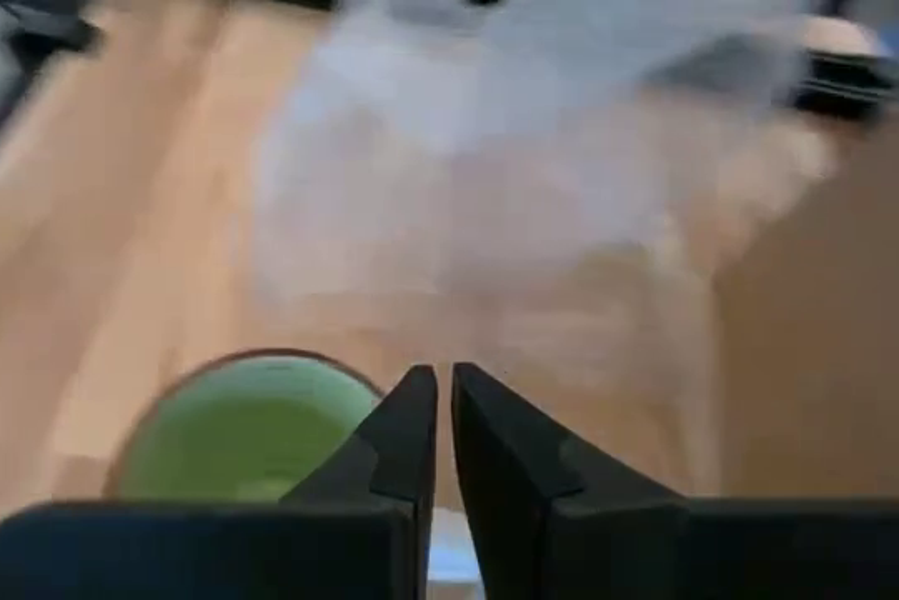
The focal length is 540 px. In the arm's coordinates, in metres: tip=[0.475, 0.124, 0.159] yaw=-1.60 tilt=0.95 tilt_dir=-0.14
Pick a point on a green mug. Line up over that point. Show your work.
Green mug: at (240, 435)
Going straight down, the gripper lands at: (369, 537)
Gap right in the image ~ -0.050 m
Gap up in the image ~ 0.015 m
Image right, in the arm's axes = (cos(yaw), sin(yaw)) = (cos(-1.60), sin(-1.60)) = (-0.029, -1.000)
Image up, in the arm's axes = (-sin(yaw), cos(yaw)) = (1.000, -0.029)
Move = gap right * image right + gap up * image up = -0.050 * (-0.029, -1.000) + 0.015 * (1.000, -0.029) = (0.016, 0.050) m
Target = tip + move = (0.475, 0.124) + (0.016, 0.050) = (0.491, 0.174) m
Length of the move = sqrt(0.016**2 + 0.050**2) = 0.052 m
Already lined up (within 0.02 m)? 0.052 >= 0.02, so no
